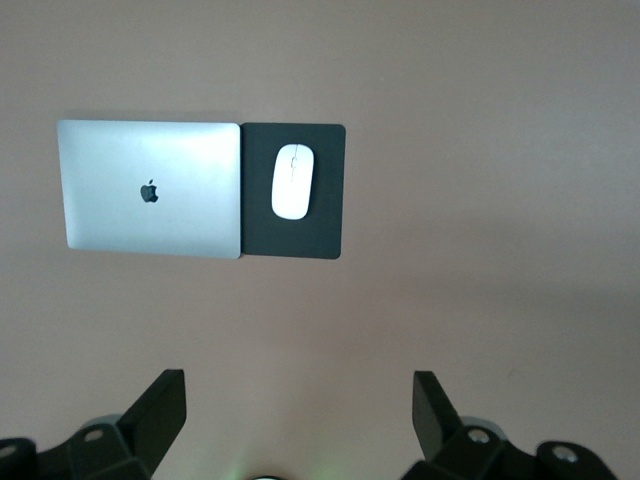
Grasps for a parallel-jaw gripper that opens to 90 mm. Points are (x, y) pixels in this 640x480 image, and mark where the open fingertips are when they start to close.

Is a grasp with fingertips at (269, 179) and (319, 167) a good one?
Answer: Yes

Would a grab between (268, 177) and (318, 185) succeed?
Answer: Yes

